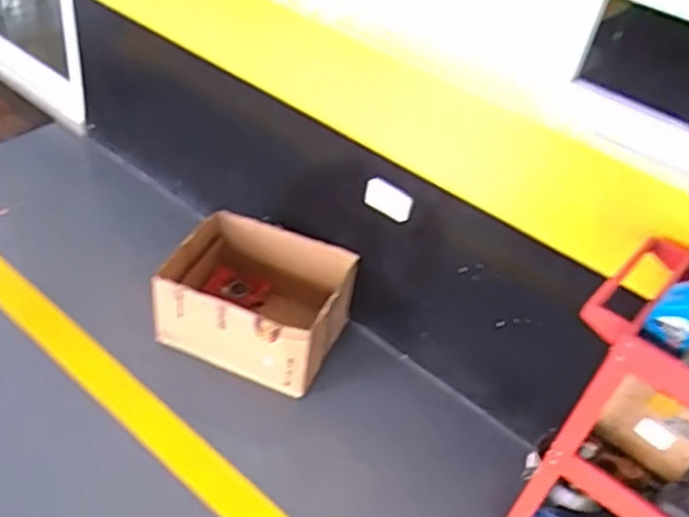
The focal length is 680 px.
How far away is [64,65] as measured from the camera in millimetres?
2609

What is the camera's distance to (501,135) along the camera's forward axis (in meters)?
1.873

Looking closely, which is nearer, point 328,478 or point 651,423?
point 651,423

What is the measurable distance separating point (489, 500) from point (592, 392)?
53.6 centimetres

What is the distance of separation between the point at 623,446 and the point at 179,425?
1161mm

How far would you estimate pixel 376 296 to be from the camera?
1905 millimetres

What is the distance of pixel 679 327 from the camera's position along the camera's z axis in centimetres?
107.3

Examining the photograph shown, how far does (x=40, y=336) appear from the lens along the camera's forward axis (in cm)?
204.9

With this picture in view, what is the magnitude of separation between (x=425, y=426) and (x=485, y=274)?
1.376ft

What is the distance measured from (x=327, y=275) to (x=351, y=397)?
0.348 metres

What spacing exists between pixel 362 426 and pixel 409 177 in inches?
26.37

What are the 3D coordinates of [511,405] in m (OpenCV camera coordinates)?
(0.438, 0.386, 1.799)

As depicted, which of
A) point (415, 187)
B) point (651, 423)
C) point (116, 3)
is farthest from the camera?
point (116, 3)

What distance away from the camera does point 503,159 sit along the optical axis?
6.138 feet

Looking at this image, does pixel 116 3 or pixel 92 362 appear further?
pixel 116 3

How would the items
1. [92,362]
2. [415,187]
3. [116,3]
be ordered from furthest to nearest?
[116,3] > [92,362] > [415,187]

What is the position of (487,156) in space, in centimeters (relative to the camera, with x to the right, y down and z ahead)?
(41.2, -29.5, 198.7)

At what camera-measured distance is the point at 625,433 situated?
130.0cm

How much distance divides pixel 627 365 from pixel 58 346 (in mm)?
1616

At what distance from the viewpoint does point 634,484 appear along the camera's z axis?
128.9 cm

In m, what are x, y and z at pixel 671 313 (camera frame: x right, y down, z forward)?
(0.512, 0.087, 1.082)

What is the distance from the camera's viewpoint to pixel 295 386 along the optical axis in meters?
1.789

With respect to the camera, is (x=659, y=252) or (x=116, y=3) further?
(x=116, y=3)
